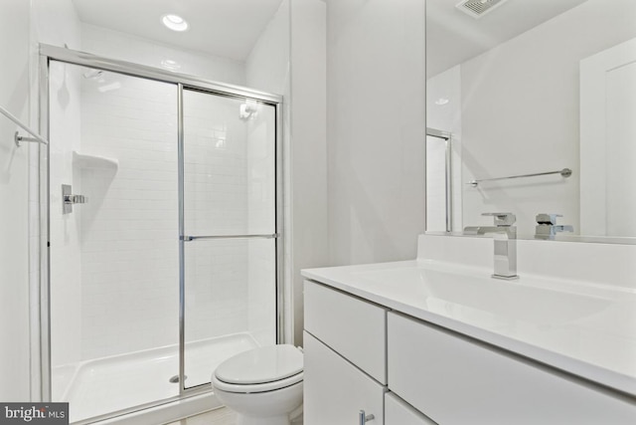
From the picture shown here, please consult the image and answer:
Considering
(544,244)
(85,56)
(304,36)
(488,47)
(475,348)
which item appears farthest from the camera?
(304,36)

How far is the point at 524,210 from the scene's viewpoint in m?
0.88

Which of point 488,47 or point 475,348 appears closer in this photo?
point 475,348

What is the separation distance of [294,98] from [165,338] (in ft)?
6.29

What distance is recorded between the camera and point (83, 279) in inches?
80.7

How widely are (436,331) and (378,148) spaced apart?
1.03 metres

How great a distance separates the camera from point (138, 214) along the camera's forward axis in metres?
2.23

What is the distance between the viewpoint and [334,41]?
69.7 inches

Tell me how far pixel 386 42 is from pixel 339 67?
40 cm

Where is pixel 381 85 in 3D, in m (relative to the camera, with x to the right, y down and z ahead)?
(0.29, -0.58, 1.40)

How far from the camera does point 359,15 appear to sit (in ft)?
5.11

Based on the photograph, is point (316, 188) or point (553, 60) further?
point (316, 188)

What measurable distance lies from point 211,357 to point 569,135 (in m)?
2.03

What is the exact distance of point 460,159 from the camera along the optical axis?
108cm

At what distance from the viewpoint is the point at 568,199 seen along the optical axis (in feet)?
2.59

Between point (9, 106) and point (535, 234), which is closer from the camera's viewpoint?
point (535, 234)

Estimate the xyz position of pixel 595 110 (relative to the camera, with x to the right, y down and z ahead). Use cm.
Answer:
(68, -25, 74)

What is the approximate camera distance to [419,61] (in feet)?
3.99

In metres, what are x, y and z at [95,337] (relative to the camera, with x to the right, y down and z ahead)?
(-1.49, 0.84, 2.05)

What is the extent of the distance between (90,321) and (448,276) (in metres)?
2.31

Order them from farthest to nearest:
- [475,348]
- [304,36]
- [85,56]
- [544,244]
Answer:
[304,36], [85,56], [544,244], [475,348]

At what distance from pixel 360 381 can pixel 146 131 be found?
232cm

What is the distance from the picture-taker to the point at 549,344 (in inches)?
14.8
